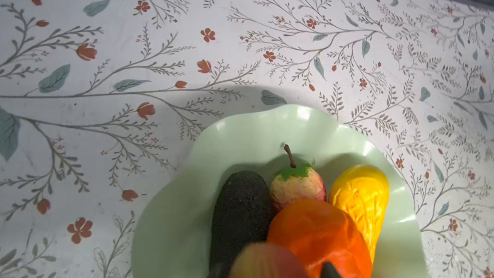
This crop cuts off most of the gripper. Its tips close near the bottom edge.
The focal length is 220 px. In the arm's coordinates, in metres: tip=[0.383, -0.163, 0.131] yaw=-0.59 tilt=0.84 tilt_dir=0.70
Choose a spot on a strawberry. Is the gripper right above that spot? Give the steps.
Strawberry: pixel (297, 186)
Where the gripper would land: (270, 276)
Error right in the image ≈ 0.043 m
Error up in the image ≈ 0.049 m
Image right, in the arm's axes = (cos(yaw), sin(yaw)) = (cos(-0.59), sin(-0.59)) = (0.831, -0.556)
Image up, in the arm's axes = (-sin(yaw), cos(yaw)) = (0.556, 0.831)
Move = error right × image right + error up × image up = 0.043 × (0.831, -0.556) + 0.049 × (0.556, 0.831) = (0.063, 0.017) m
Target = tip + move = (0.383, -0.163) + (0.063, 0.017) = (0.446, -0.146) m
Distance to move = √(0.063² + 0.017²) = 0.065 m
Lined up (within 0.02 m)? 0.065 ≥ 0.02, so no
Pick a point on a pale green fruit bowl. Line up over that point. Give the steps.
Pale green fruit bowl: pixel (177, 225)
Where the gripper would land: (270, 276)
Error right in the image ≈ -0.046 m
Error up in the image ≈ 0.021 m
Image right, in the arm's axes = (cos(yaw), sin(yaw)) = (cos(-0.59), sin(-0.59)) = (0.831, -0.556)
Image up, in the arm's axes = (-sin(yaw), cos(yaw)) = (0.556, 0.831)
Move = error right × image right + error up × image up = -0.046 × (0.831, -0.556) + 0.021 × (0.556, 0.831) = (-0.027, 0.043) m
Target = tip + move = (0.383, -0.163) + (-0.027, 0.043) = (0.356, -0.120) m
Distance to move = √((-0.027)² + 0.043²) = 0.051 m
Lined up before moving (within 0.02 m)? 0.051 ≥ 0.02, so no
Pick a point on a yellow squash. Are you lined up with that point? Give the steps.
Yellow squash: pixel (361, 198)
Where the gripper would land: (270, 276)
Error right in the image ≈ 0.090 m
Error up in the image ≈ 0.040 m
Image right, in the arm's axes = (cos(yaw), sin(yaw)) = (cos(-0.59), sin(-0.59)) = (0.831, -0.556)
Image up, in the arm's axes = (-sin(yaw), cos(yaw)) = (0.556, 0.831)
Move = error right × image right + error up × image up = 0.090 × (0.831, -0.556) + 0.040 × (0.556, 0.831) = (0.097, -0.017) m
Target = tip + move = (0.383, -0.163) + (0.097, -0.017) = (0.480, -0.180) m
Distance to move = √(0.097² + (-0.017)²) = 0.098 m
Lined up (within 0.02 m)? 0.098 ≥ 0.02, so no
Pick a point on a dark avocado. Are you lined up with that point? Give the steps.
Dark avocado: pixel (240, 208)
Where the gripper would land: (270, 276)
Error right in the image ≈ -0.002 m
Error up in the image ≈ 0.034 m
Image right, in the arm's axes = (cos(yaw), sin(yaw)) = (cos(-0.59), sin(-0.59)) = (0.831, -0.556)
Image up, in the arm's axes = (-sin(yaw), cos(yaw)) = (0.556, 0.831)
Move = error right × image right + error up × image up = -0.002 × (0.831, -0.556) + 0.034 × (0.556, 0.831) = (0.017, 0.029) m
Target = tip + move = (0.383, -0.163) + (0.017, 0.029) = (0.400, -0.134) m
Distance to move = √(0.017² + 0.029²) = 0.034 m
Lined up (within 0.02 m)? 0.034 ≥ 0.02, so no
